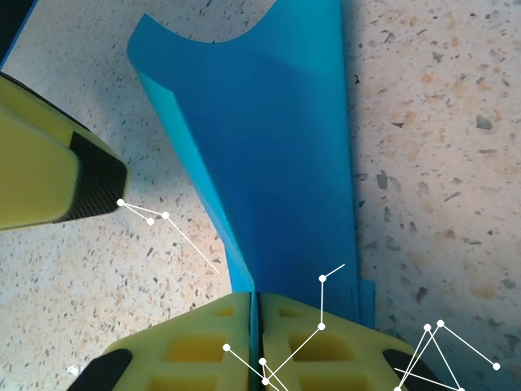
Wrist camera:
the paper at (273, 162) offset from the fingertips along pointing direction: 1.6 inches
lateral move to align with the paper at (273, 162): Right 0.2 inches
